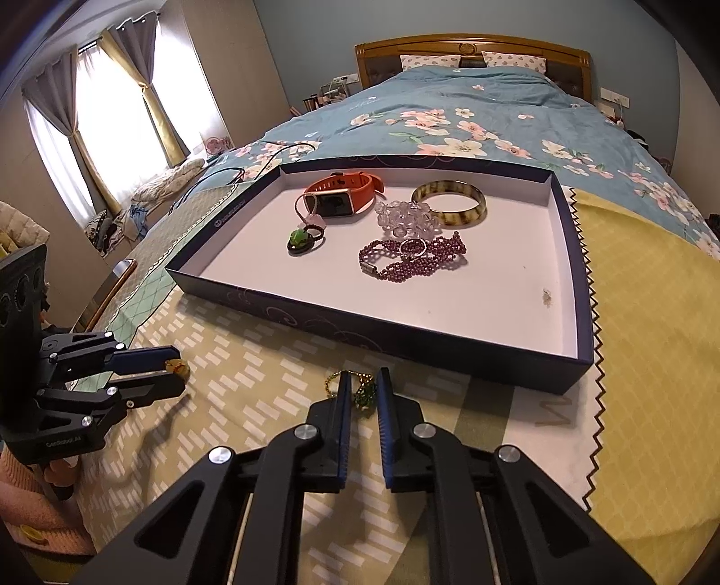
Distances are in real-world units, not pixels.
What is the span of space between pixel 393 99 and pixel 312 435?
1.090 meters

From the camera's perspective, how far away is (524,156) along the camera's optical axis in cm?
42.8

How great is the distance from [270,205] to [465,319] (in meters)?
0.249

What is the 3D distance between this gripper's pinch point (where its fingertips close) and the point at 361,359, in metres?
0.018

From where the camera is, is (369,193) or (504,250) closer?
(504,250)

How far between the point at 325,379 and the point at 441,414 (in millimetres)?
61

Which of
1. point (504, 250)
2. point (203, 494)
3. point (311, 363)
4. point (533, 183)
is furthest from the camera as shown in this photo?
point (533, 183)

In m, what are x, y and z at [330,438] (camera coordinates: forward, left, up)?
(0.080, 0.010, -0.039)

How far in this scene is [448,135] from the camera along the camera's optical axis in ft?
1.557

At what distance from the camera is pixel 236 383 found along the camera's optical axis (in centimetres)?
14.9

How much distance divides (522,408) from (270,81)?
10.224ft

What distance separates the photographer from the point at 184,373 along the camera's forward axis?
15.7 centimetres

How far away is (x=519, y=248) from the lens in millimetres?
166

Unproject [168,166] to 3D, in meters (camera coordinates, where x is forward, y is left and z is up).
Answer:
(1.799, 1.761, 1.321)

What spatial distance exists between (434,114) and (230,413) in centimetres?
80.7

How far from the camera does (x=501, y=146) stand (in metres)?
0.455

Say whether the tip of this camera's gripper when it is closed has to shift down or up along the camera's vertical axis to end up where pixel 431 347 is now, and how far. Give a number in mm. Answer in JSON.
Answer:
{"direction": "up", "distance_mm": 21}

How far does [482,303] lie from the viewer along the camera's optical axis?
146 millimetres

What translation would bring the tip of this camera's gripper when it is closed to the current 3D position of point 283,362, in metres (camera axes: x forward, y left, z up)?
(0.023, 0.046, 0.008)

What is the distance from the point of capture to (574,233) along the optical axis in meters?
0.127

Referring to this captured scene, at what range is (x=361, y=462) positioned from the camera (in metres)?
0.108

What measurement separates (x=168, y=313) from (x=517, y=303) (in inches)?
10.77

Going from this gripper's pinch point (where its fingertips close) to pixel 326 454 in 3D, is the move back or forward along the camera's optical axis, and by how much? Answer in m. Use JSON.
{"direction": "back", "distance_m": 0.055}

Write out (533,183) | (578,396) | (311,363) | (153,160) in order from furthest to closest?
(153,160) > (533,183) > (311,363) > (578,396)

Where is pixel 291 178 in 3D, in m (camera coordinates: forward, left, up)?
(0.299, 0.085, 0.161)

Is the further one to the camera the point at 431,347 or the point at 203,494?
the point at 431,347
